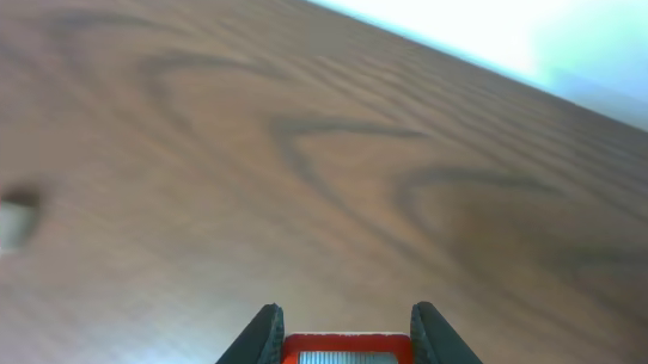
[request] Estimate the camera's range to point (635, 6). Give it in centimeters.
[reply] It's roughly 21.9 centimeters from the lens.
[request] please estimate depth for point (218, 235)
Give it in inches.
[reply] It's roughly 9.8 inches from the lens.
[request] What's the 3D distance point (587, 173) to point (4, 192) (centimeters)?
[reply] About 38.5 centimeters apart.
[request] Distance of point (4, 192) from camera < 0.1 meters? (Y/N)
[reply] N
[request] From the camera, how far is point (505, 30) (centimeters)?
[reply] The camera is 25.9 centimeters from point (505, 30).
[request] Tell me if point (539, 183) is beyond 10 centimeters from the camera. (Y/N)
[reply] Y
